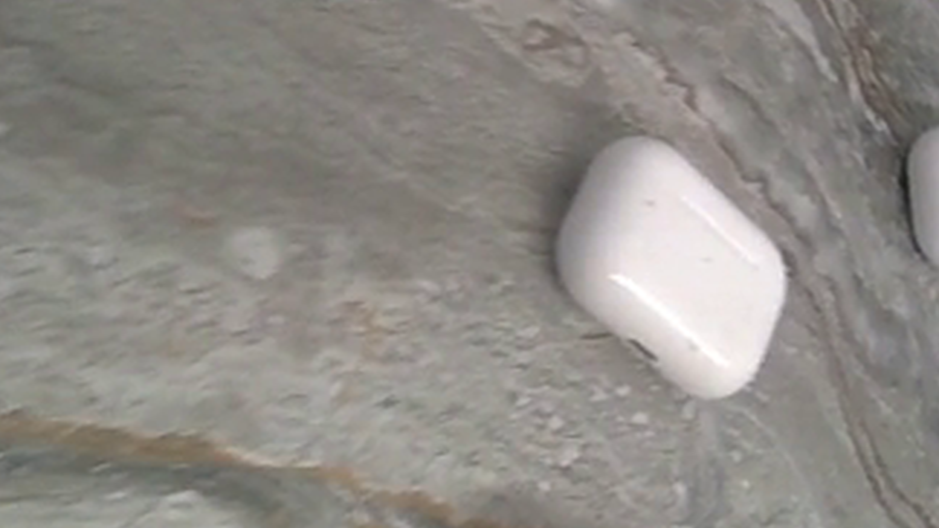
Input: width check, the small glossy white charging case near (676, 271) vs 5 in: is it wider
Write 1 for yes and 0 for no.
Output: 0
